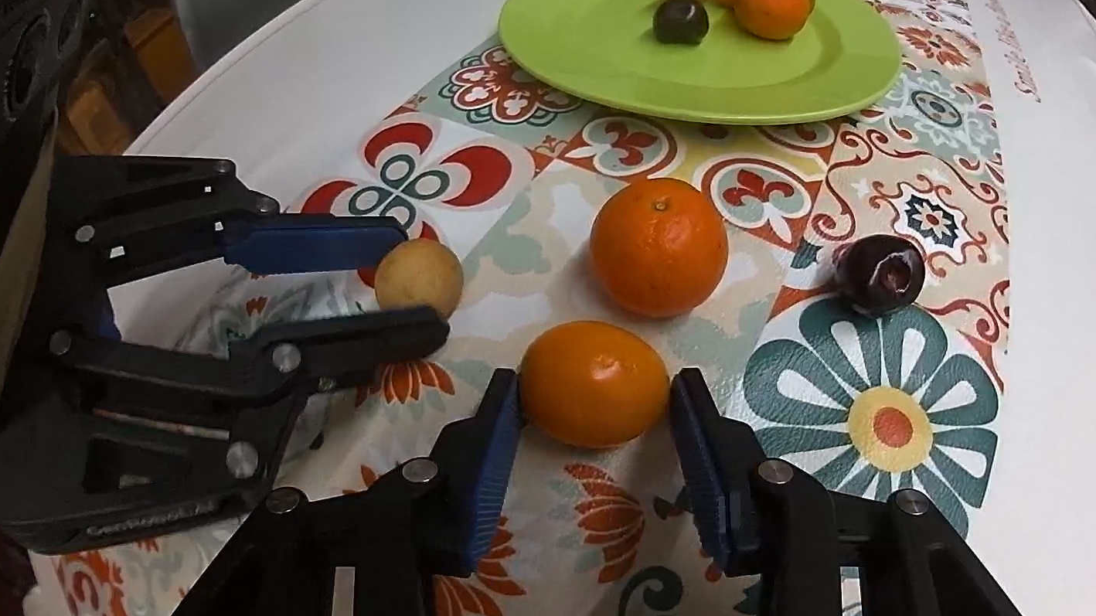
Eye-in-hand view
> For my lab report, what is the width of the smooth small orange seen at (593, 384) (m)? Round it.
About 0.04 meters
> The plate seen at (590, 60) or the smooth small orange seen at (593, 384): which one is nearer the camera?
The smooth small orange
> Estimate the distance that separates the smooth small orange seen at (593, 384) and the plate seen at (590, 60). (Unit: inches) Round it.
About 6 inches
